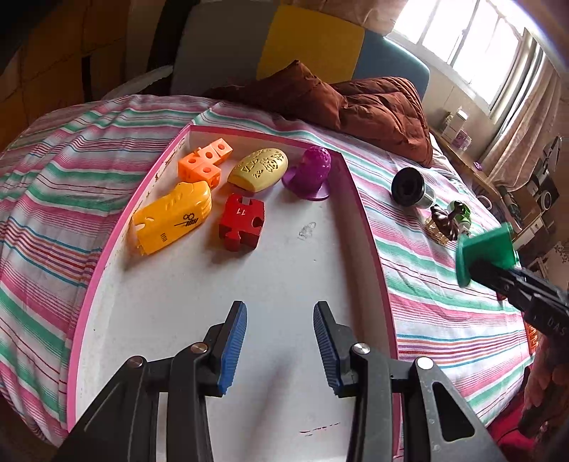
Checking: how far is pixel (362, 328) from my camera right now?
14.7cm
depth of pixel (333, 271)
17.2cm
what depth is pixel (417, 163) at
42.9cm
